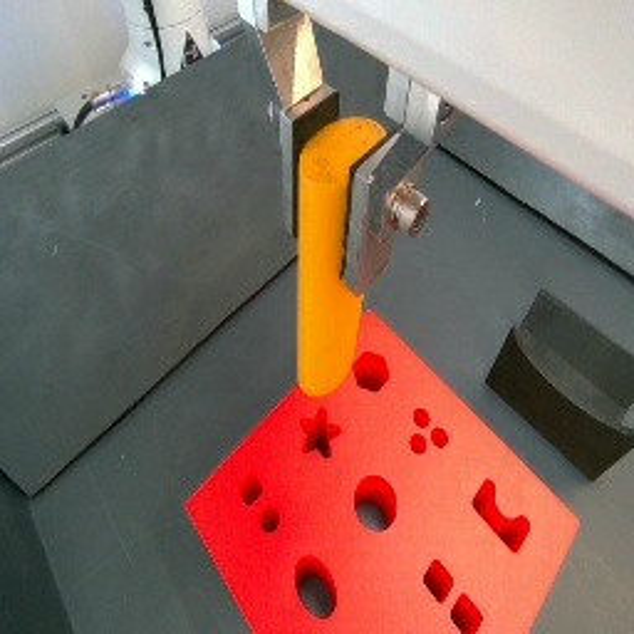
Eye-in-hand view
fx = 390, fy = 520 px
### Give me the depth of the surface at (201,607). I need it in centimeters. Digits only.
32.8

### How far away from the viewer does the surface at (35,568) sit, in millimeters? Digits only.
330

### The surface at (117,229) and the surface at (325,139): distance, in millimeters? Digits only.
325

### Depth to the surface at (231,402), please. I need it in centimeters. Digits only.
41.8

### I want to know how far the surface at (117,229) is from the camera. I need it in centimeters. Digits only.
38.7

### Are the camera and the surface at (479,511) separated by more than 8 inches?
Yes.

